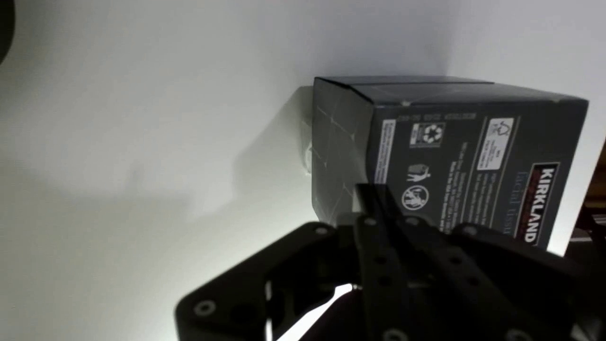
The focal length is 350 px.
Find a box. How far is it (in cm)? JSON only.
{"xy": [459, 142], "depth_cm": 17.0}
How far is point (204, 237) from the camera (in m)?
0.369
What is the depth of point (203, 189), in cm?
34.1
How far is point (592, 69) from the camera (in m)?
0.279
